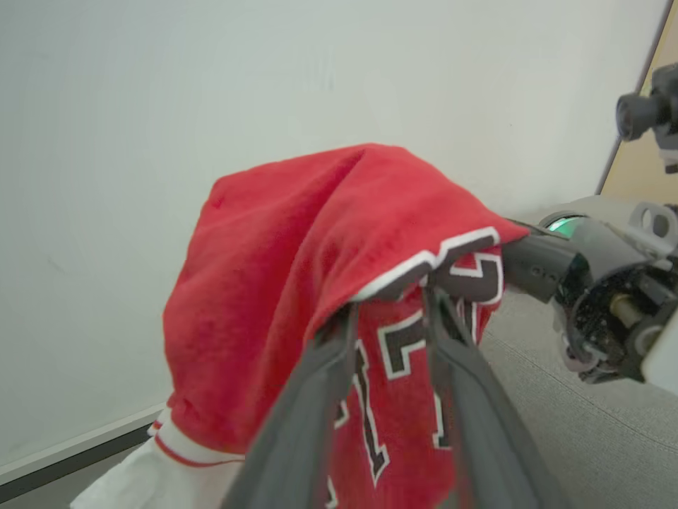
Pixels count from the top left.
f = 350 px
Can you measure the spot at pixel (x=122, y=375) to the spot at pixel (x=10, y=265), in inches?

9.1 inches

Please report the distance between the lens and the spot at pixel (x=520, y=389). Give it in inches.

16.3 inches

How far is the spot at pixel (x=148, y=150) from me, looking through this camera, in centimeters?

48.7 centimeters

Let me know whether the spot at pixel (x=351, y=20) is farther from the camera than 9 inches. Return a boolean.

True

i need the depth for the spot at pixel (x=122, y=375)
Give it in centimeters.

58.3 centimeters

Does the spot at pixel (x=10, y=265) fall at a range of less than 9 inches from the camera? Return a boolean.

False

